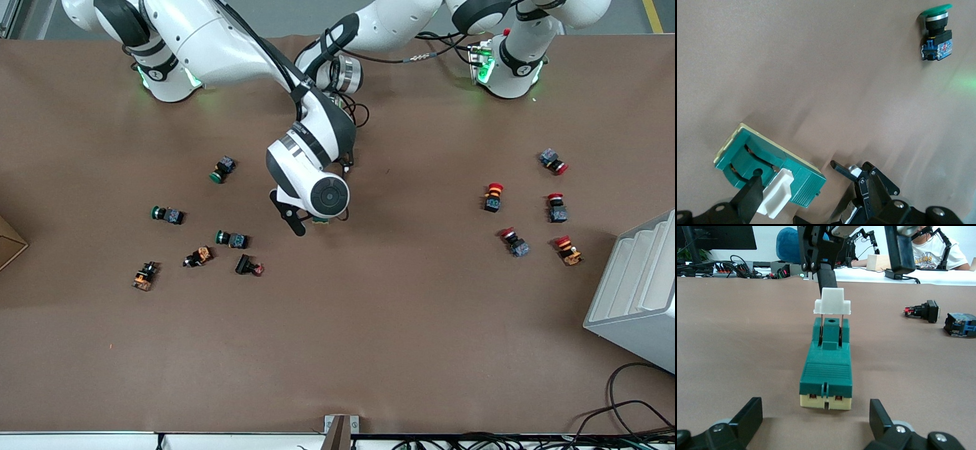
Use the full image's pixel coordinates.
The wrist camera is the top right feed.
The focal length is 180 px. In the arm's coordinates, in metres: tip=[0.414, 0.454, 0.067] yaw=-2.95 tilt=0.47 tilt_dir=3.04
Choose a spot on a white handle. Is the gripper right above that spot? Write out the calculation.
White handle: at (776, 192)
Going straight down, the gripper lands at: (792, 147)
Gap right in the picture ~ -0.035 m
Gap up in the picture ~ -0.006 m
Picture right, in the arm's axes = (cos(yaw), sin(yaw)) = (cos(-2.95), sin(-2.95)) = (-0.982, -0.190)
Picture up, in the arm's axes = (-sin(yaw), cos(yaw)) = (0.190, -0.982)
Move = gap right * picture right + gap up * picture up = -0.035 * (-0.982, -0.190) + (-0.006) * (0.190, -0.982) = (0.033, 0.013) m
Goal = tip + move = (0.414, 0.454) + (0.033, 0.013) = (0.447, 0.467) m
Distance to move = sqrt(0.033**2 + 0.013**2) = 0.035 m
Lined up (within 0.02 m)? 0.035 >= 0.02, so no
